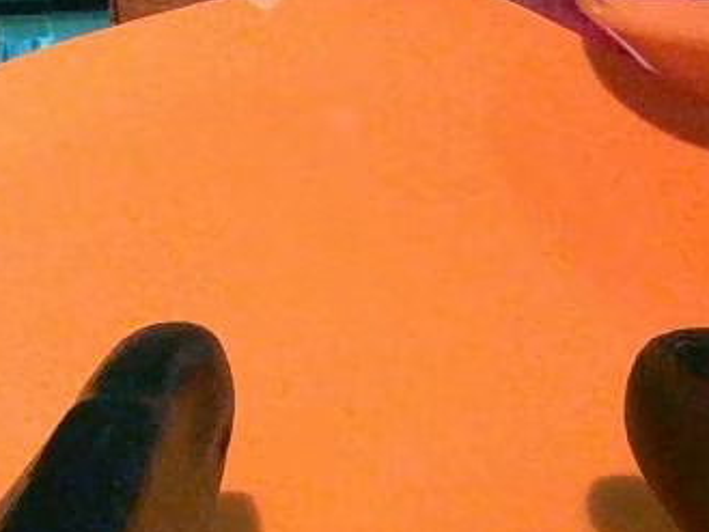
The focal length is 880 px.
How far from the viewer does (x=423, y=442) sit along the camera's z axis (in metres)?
0.134

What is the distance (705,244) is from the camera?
0.590ft

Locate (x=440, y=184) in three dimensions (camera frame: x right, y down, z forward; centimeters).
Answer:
(2.1, -2.0, 21.3)

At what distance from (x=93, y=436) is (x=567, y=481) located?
73 millimetres

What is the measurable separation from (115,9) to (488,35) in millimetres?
366

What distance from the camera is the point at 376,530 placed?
11.7cm

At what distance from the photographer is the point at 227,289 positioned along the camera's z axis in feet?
0.586

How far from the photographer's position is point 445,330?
163 millimetres

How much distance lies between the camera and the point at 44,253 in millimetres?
193

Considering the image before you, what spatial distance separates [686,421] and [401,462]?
0.050 meters

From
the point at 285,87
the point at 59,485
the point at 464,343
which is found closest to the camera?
the point at 59,485

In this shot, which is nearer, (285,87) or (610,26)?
(610,26)

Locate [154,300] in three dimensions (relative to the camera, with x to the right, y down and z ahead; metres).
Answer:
(-0.040, 0.007, 0.177)

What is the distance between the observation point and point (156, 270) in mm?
186

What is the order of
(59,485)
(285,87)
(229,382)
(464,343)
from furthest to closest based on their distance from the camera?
(285,87) → (464,343) → (229,382) → (59,485)

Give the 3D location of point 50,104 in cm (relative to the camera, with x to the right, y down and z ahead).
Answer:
(-8.2, -4.4, 24.0)

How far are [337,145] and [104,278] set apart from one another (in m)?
0.074

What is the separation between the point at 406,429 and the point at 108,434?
2.86 inches

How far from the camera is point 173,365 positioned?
0.087m

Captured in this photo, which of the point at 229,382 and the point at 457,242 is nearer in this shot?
the point at 229,382

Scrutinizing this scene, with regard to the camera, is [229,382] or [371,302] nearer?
[229,382]

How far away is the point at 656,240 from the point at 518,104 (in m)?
0.066

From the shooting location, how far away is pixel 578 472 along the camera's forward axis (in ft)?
0.402
